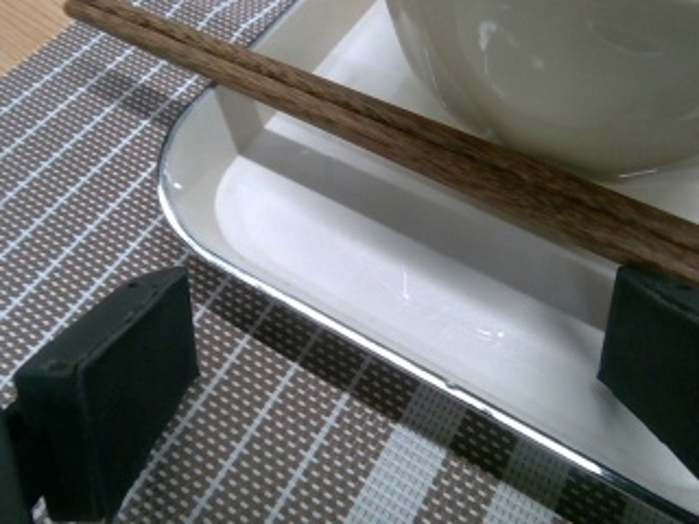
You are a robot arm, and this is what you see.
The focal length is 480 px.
Query: Depth reading at the white tray seen at x=352, y=252?
Options: 22cm | 11cm
Result: 11cm
Query: How far away does the cream bowl seen at x=614, y=75 sit from the point where this was shot?
Options: 4cm | 13cm | 7cm | 2cm
Result: 7cm
Query: What is the distance between the camera and the spot at pixel x=350, y=99?
Options: 20cm | 11cm | 6cm
Result: 11cm
Query: Find the distance between the spot at pixel x=669, y=322 and the camera.
Options: 4cm | 7cm
Result: 7cm
Query: How far is the spot at pixel x=686, y=280 from me, looking through this camera?
Options: 8cm | 17cm | 11cm
Result: 8cm
